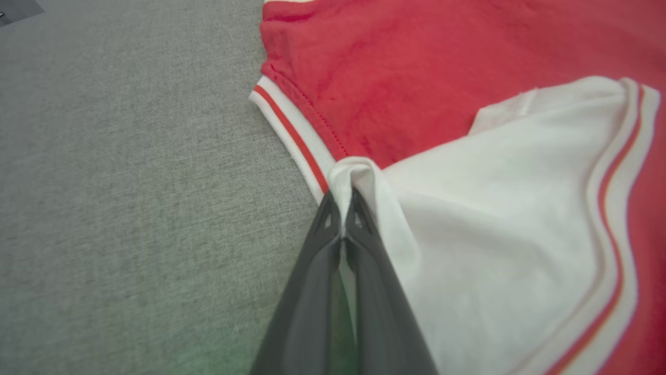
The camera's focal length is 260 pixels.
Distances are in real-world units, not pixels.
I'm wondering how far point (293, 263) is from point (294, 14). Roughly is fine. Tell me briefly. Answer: The 3D distance between point (294, 14) and point (293, 263) comes to 133 mm.
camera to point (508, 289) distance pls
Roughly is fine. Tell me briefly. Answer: The distance between the lens and point (508, 289) is 81 mm.
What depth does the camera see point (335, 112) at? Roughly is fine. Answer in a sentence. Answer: The estimated depth of point (335, 112) from the camera is 111 mm.
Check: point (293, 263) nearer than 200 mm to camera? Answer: Yes
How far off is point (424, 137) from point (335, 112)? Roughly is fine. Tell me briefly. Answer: The distance of point (335, 112) from point (424, 137) is about 39 mm.
